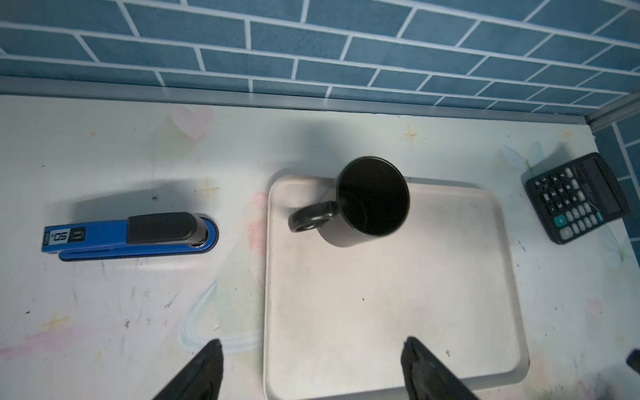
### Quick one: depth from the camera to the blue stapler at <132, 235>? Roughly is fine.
213mm

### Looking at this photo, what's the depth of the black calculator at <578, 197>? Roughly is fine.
406mm

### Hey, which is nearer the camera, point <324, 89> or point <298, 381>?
point <298, 381>

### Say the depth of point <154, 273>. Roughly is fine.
257mm

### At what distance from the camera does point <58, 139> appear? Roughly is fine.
262mm

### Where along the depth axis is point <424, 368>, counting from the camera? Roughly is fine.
74mm

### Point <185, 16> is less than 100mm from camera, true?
no

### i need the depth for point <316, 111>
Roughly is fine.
349mm

